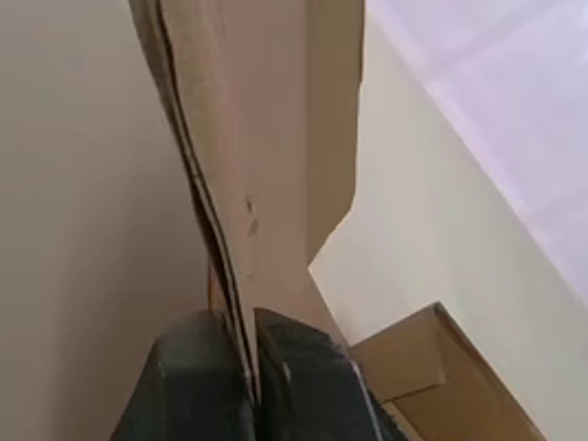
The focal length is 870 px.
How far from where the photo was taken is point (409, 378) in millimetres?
336

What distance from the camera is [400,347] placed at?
335 mm

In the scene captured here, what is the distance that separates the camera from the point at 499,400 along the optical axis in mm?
350

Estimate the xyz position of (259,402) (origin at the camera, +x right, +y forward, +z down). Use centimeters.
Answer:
(-0.3, 7.5, 1.6)

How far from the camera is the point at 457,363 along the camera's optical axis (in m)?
0.34

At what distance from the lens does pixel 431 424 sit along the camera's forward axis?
349mm

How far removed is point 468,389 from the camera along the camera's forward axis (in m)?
0.34

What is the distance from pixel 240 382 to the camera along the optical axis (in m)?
0.07

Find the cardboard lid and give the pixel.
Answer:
[266, 18]

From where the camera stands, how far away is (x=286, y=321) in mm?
84
